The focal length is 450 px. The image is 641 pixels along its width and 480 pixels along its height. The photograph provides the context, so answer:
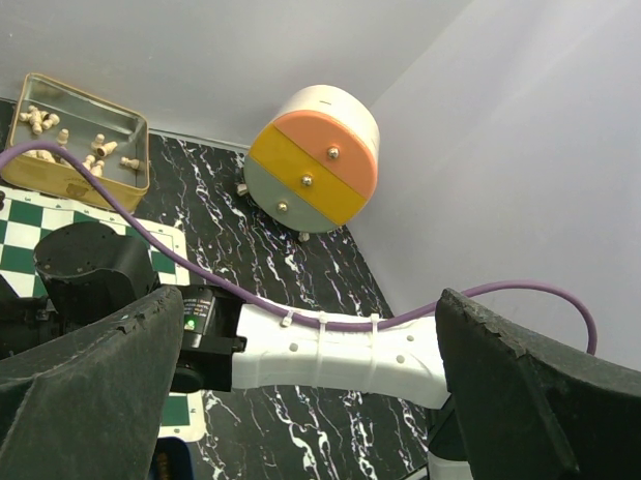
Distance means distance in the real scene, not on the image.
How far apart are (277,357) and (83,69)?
2.016 ft

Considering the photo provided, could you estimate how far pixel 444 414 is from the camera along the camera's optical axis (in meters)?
0.37

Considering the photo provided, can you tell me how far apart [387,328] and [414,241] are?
0.64 meters

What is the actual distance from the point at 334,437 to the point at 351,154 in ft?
1.50

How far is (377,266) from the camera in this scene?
1043 millimetres

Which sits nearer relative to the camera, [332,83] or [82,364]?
[82,364]

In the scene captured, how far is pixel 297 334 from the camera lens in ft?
1.17

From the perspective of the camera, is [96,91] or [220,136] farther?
[220,136]

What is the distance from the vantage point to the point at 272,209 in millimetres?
864

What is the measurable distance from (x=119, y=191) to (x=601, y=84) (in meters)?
0.79

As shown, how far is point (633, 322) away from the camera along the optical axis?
70.6 centimetres

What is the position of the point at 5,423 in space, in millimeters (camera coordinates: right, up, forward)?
(-45, -26, 63)

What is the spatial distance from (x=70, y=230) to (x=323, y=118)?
20.06 inches

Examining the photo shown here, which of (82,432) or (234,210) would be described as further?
(234,210)

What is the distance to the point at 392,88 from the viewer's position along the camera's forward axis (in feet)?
3.43

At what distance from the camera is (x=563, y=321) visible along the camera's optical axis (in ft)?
2.54

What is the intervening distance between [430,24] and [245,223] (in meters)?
0.58

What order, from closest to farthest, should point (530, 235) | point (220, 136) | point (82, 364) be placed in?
point (82, 364) < point (530, 235) < point (220, 136)

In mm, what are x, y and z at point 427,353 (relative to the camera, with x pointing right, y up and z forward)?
(85, -91, 358)

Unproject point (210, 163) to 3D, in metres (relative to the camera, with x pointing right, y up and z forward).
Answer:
(-0.217, 0.151, 0.886)

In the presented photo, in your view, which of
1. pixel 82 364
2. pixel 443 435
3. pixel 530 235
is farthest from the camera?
pixel 530 235

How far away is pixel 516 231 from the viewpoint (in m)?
0.84

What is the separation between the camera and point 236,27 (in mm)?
766
